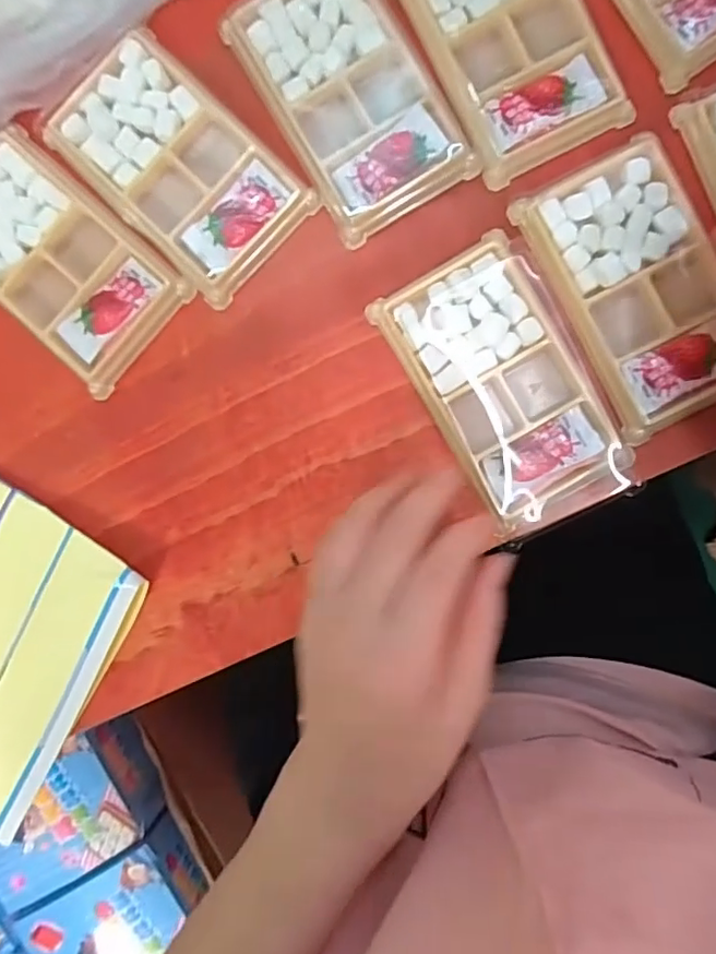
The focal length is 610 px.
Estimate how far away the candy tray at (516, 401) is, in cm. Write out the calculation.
Edges: (437, 268), (582, 508)
Physical size: about 14.3 cm
Apparent size = sqrt((582 - 437)^2 + (508 - 268)^2) = 280 px
Depth = focal length * physical size / apparent size = 610 * 14.3 / 280 = 31.2 cm
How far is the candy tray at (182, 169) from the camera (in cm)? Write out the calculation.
Edges: (85, 78), (270, 257)
Physical size: about 13.4 cm
Apparent size = sqrt((270 - 85)^2 + (257 - 78)^2) = 257 px
Depth = focal length * physical size / apparent size = 610 * 13.4 / 257 = 31.8 cm
